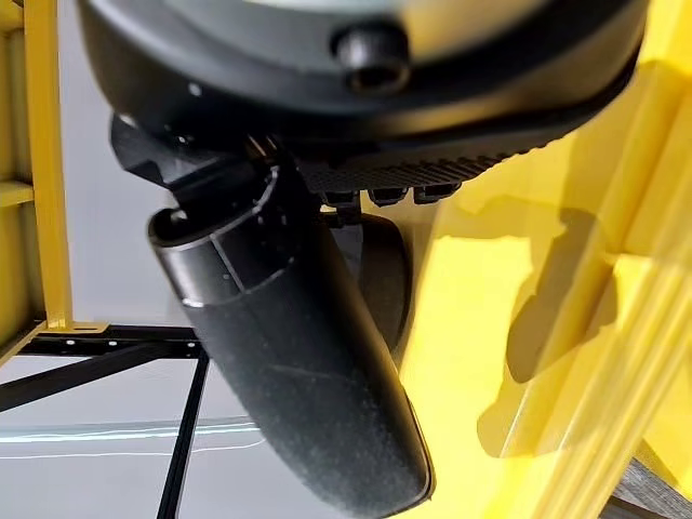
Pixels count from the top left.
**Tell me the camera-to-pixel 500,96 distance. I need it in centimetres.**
4.7 cm

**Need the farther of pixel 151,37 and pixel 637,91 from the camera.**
pixel 637,91

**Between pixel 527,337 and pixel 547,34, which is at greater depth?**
pixel 527,337

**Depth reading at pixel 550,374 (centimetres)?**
10.7 cm

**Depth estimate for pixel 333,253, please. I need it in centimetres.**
5.7 cm

